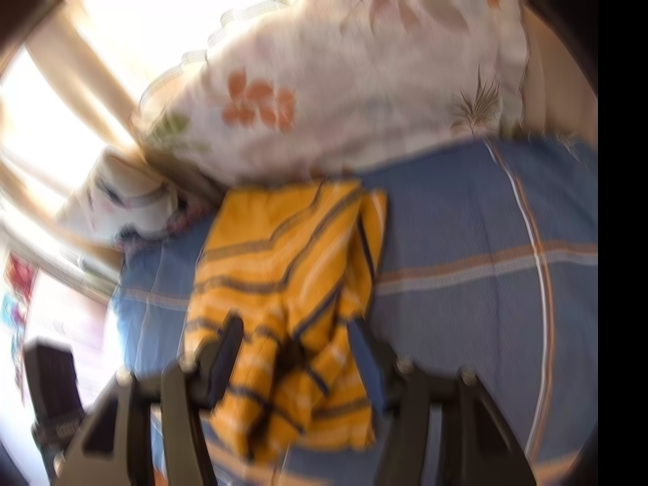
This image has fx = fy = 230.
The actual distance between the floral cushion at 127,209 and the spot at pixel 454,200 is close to 474 millimeters.
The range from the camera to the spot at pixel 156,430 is 262 millimeters.
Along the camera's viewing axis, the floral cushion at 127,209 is 320 millimeters out.
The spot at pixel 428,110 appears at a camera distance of 168 millimeters.
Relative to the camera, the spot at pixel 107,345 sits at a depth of 510 millimeters.
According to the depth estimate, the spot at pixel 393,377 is 70 millimeters from the camera.
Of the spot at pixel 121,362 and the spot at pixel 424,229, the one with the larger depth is the spot at pixel 121,362.
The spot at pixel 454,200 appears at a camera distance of 181 millimeters.
